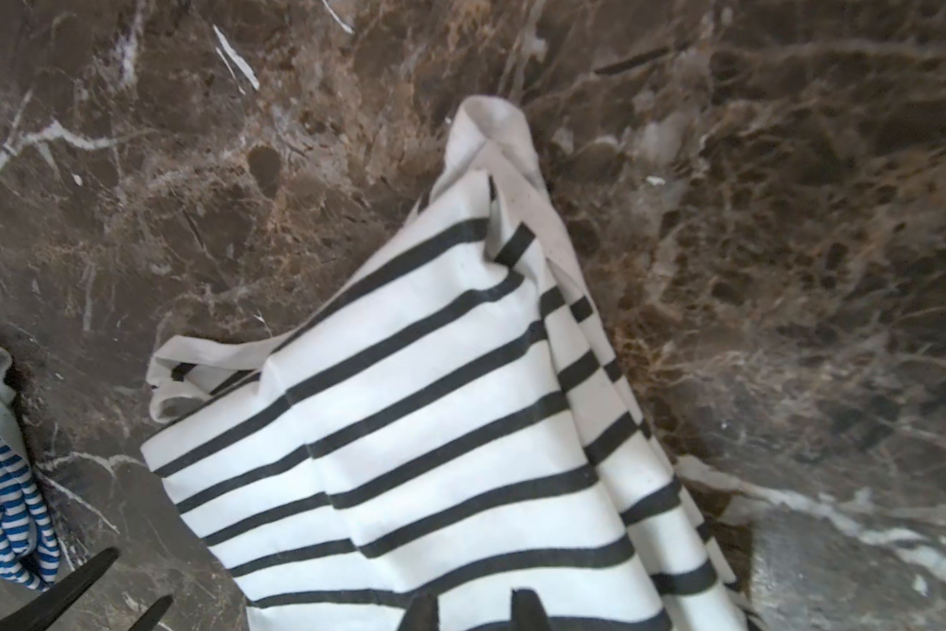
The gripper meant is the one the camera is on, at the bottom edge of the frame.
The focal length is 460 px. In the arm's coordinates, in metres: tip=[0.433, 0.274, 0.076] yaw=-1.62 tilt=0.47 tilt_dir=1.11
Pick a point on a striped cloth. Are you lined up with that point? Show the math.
Striped cloth: at (431, 450)
Spot straight below the gripper: (529, 523)
Offset right in the picture ≈ -0.032 m
Offset up in the picture ≈ 0.013 m
Picture right, in the arm's axes = (cos(yaw), sin(yaw)) = (cos(-1.62), sin(-1.62)) = (-0.049, -0.999)
Picture up, in the arm's axes = (-sin(yaw), cos(yaw)) = (0.999, -0.049)
Move = offset right × picture right + offset up × picture up = -0.032 × (-0.049, -0.999) + 0.013 × (0.999, -0.049) = (0.015, 0.031) m
Target = tip + move = (0.433, 0.274) + (0.015, 0.031) = (0.448, 0.305) m
Length of the move = √(0.015² + 0.031²) = 0.034 m
Lined up (within 0.02 m)? 0.034 ≥ 0.02, so no
